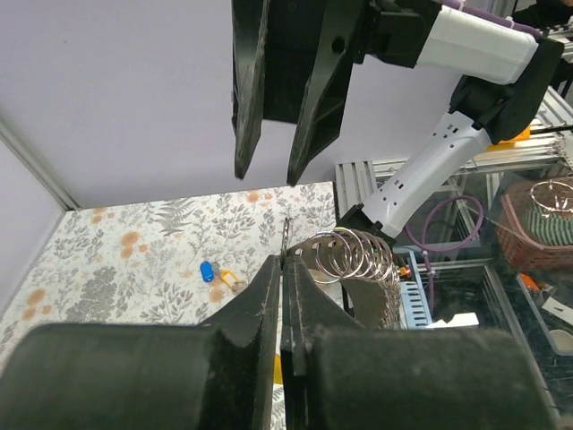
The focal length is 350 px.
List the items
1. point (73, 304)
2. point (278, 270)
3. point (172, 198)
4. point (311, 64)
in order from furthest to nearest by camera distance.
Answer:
point (172, 198) > point (73, 304) > point (311, 64) > point (278, 270)

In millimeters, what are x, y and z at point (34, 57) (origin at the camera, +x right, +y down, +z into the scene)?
(-495, -316, 669)

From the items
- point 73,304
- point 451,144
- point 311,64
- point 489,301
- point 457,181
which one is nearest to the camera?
point 311,64

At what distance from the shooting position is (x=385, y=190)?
521mm

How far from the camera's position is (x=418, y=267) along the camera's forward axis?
2.087 feet

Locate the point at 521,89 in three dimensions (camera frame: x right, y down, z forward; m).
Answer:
(0.282, -0.159, 0.417)

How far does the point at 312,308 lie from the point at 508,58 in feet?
1.444

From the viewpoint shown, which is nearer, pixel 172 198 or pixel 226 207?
pixel 226 207

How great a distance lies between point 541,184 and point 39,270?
3.607 feet

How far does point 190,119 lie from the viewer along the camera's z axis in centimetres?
76.6

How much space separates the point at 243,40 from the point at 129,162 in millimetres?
756

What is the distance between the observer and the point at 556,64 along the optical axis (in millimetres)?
405

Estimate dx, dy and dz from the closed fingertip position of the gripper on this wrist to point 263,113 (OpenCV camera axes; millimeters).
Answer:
(-14, -94, 97)

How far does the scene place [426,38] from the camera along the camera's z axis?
31.0cm

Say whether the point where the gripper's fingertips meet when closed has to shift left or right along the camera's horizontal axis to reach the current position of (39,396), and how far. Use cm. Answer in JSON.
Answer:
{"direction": "left", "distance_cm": 1.7}

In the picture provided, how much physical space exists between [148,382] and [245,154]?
17.1cm

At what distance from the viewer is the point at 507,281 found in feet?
2.106

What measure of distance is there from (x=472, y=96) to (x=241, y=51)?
0.390 meters

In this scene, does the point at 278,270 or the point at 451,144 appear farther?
the point at 451,144

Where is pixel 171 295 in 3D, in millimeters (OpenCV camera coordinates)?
(-230, 147, 679)

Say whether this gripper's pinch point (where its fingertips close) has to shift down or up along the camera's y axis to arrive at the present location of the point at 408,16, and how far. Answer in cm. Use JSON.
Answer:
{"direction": "up", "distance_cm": 18.6}

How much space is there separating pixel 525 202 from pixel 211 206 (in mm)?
678

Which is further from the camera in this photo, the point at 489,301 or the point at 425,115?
the point at 425,115

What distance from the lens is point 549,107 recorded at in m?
0.866

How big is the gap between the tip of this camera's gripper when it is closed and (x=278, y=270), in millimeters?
28

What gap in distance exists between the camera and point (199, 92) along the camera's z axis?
28.32 inches

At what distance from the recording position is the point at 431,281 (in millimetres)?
610
